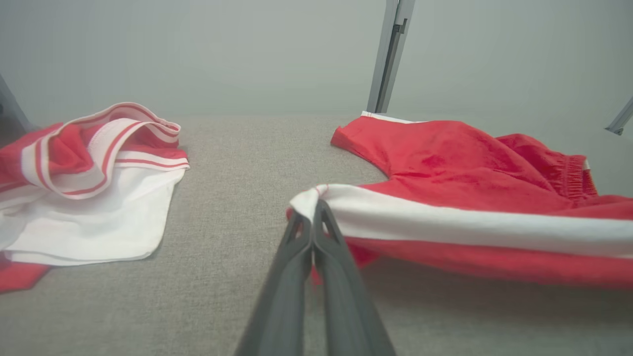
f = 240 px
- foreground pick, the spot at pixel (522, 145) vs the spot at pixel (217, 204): the spot at pixel (217, 204)
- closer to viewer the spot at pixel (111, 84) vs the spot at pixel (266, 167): the spot at pixel (266, 167)
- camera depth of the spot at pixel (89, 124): 19.9 cm
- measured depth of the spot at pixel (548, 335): 15.3 cm
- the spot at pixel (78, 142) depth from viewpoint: 17.4 cm
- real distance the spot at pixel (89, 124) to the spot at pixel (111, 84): 52.5 cm
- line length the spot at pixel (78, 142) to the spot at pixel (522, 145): 42.1 cm
